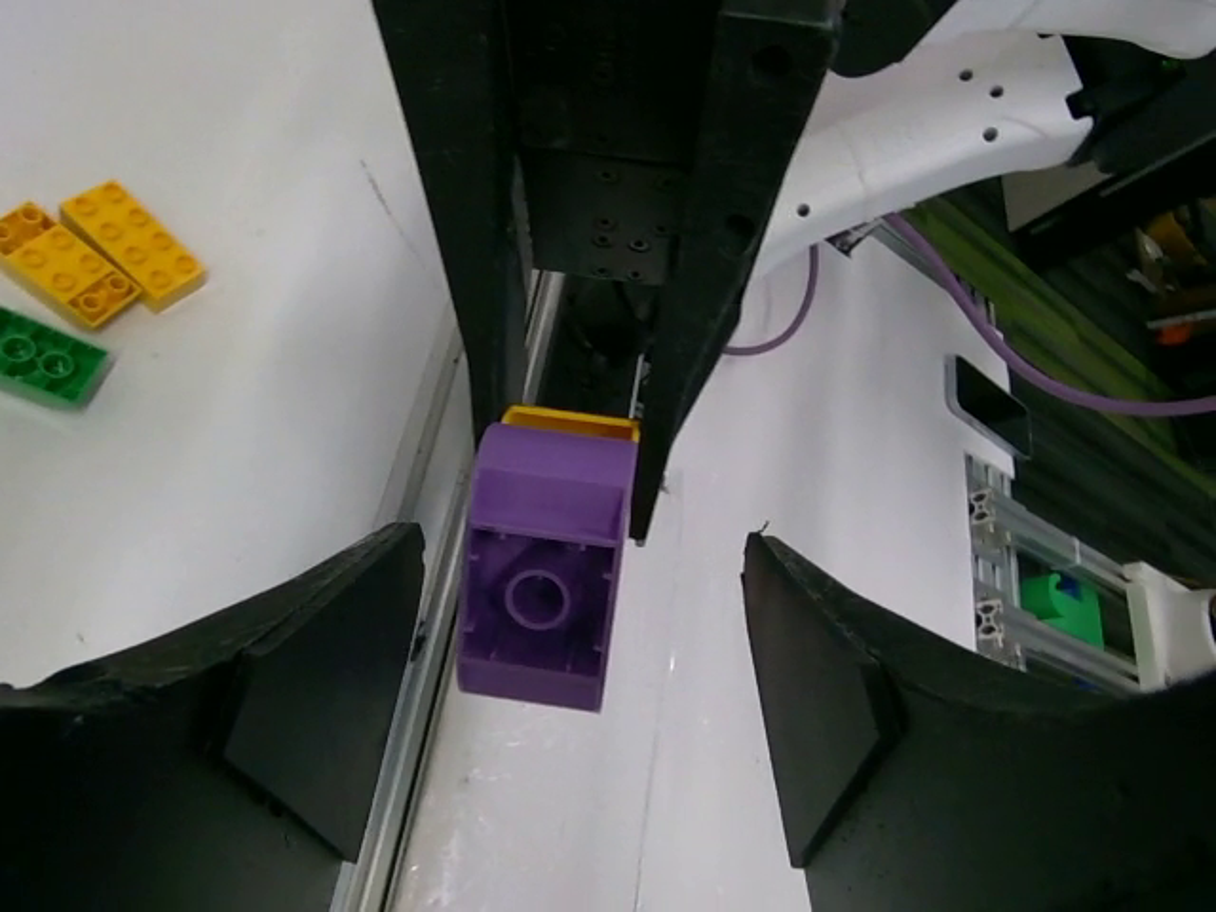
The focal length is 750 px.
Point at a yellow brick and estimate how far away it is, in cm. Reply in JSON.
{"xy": [107, 217], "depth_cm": 37.8}
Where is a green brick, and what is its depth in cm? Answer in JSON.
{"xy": [52, 369], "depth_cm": 35.4}
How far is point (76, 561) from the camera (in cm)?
34.4
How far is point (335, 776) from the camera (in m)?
0.104
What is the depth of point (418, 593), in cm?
14.8
